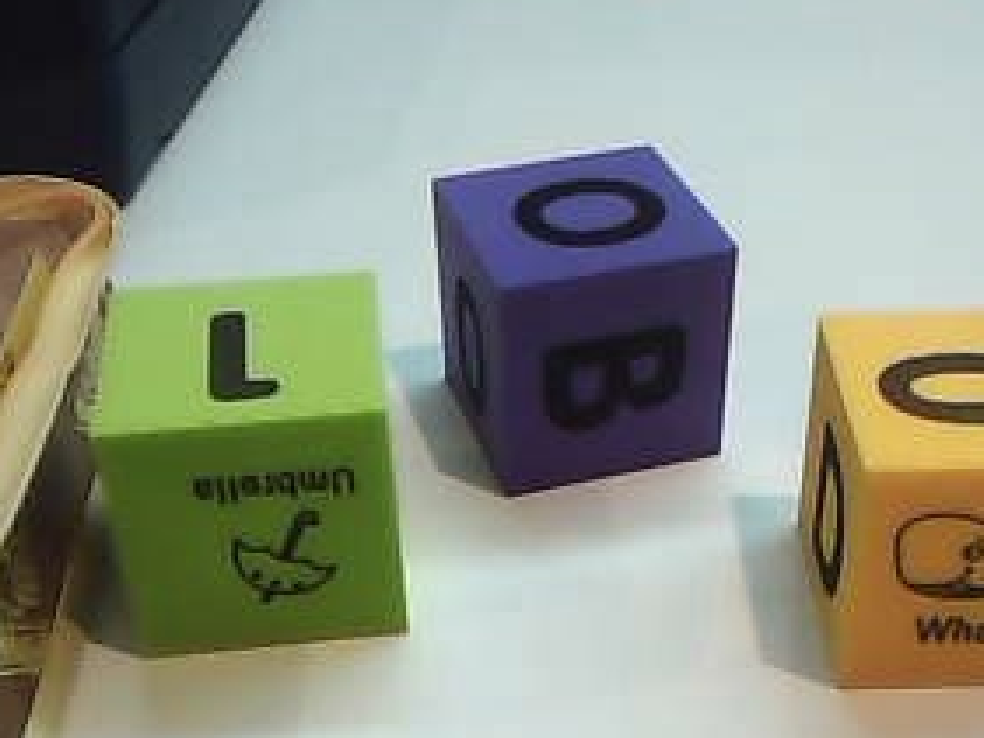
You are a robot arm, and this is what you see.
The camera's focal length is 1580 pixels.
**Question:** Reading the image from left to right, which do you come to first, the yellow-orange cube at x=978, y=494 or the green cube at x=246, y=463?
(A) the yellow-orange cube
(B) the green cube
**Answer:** B

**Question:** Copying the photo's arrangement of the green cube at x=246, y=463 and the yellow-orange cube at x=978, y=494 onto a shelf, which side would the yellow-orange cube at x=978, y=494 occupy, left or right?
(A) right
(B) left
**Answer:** A

